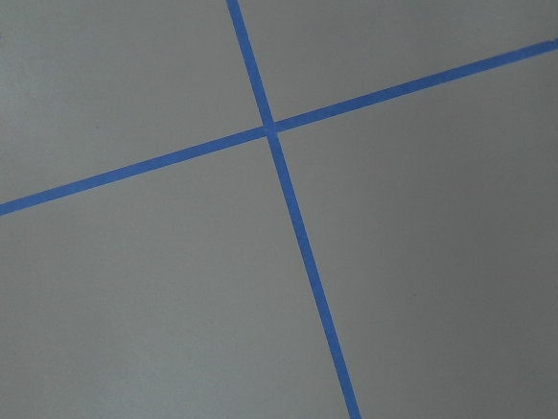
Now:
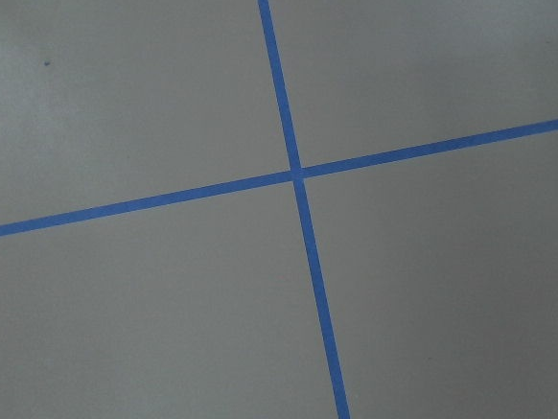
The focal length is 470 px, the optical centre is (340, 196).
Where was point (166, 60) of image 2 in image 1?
[121, 22]
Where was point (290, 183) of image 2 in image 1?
[264, 139]
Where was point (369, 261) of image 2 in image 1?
[351, 210]
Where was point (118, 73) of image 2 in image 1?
[73, 40]
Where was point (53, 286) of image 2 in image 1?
[43, 263]
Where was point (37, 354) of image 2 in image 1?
[39, 329]
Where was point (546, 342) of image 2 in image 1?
[530, 272]
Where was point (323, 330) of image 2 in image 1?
[312, 281]
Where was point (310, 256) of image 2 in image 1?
[291, 210]
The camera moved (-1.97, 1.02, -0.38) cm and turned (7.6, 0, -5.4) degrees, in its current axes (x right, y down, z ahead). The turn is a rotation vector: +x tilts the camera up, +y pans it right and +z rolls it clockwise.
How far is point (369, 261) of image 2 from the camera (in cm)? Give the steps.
Match in image 1: (351, 210)
Lens distortion: small
With the camera's turn undone = (351, 210) rotated by (-7.6, 0, 5.4) degrees = (347, 274)
Shift in x = 347 − 369 = -22 px
Pixels from centre = 347 − 340 = 7 px
Depth = (focal length × move right − pixels from centre × move ahead) ÷ shift = (470 × (-1.97) − 7 × (-0.38)) ÷ (-22) = (-925.9 − (-2.66)) ÷ (-22) = -923.24 ÷ (-22) = 42.0 cm
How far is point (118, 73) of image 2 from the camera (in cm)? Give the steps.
Match in image 1: (73, 40)
Lens distortion: small
With the camera's turn undone = (73, 40) rotated by (-7.6, 0, 5.4) degrees = (95, 83)
Shift in x = 95 − 118 = -23 px
Pixels from centre = 95 − 340 = -245 px
Depth = (focal length × move right − pixels from centre × move ahead) ÷ shift = (470 × (-1.97) − (-245) × (-0.38)) ÷ (-23) = (-925.9 − 93.1) ÷ (-23) = -1019 ÷ (-23) = 44.3 cm
